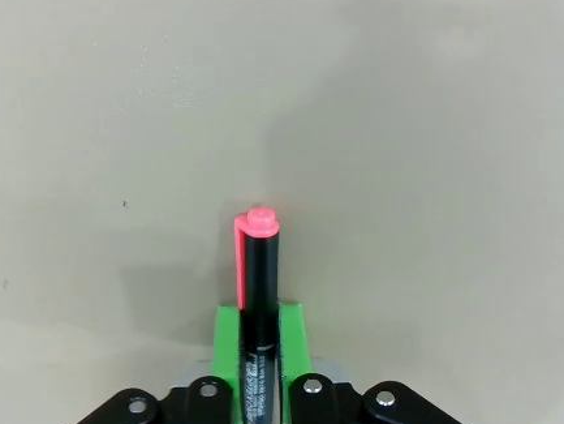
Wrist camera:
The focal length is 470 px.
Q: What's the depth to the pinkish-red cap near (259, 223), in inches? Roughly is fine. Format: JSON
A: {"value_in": 5}
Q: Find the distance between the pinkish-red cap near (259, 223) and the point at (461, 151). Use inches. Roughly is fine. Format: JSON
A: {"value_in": 3}
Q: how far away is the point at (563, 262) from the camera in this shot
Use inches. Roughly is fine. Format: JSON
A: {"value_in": 6}
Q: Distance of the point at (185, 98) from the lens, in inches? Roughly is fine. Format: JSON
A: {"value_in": 5}
